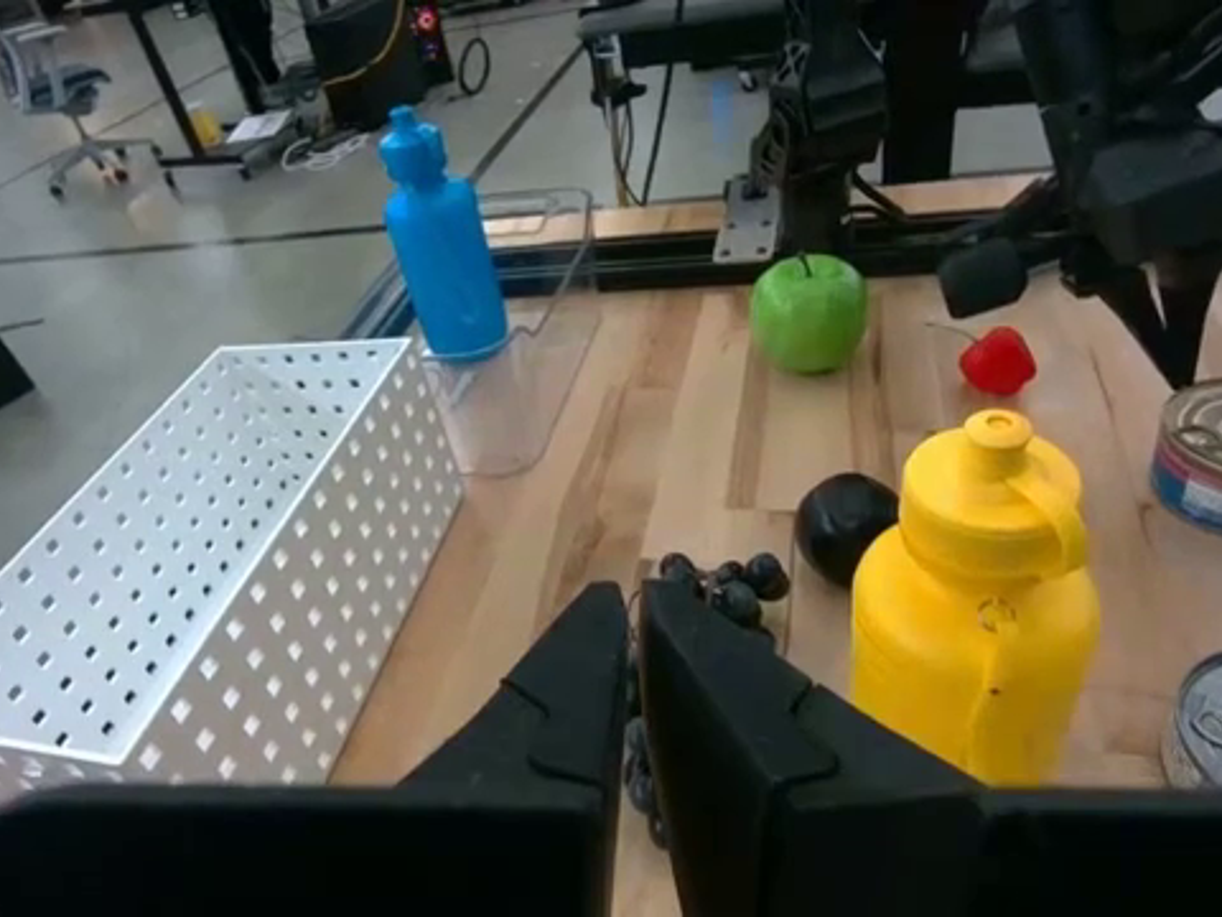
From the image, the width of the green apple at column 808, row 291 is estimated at 76 mm.
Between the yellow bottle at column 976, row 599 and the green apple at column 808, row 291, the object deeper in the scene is the green apple.
